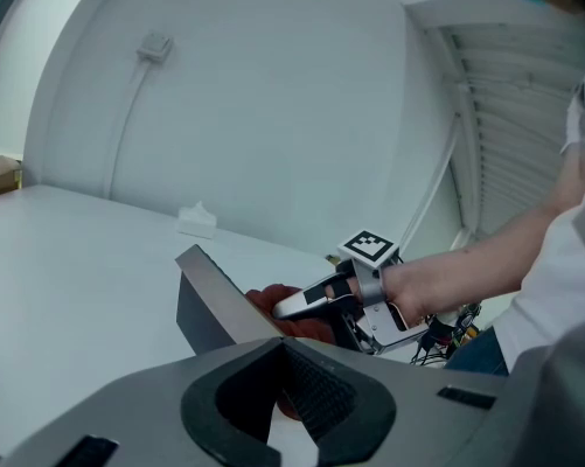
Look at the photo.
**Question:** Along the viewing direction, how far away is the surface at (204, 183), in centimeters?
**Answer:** approximately 54.8 centimeters

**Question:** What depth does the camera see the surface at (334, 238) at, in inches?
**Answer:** approximately 38.5 inches

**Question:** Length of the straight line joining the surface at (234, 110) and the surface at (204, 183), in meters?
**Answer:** approximately 0.261 meters

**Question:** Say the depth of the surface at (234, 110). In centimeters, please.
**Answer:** approximately 50.3 centimeters

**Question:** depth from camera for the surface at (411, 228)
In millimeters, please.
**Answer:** approximately 1466 millimeters

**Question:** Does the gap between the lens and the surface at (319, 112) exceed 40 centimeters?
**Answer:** yes

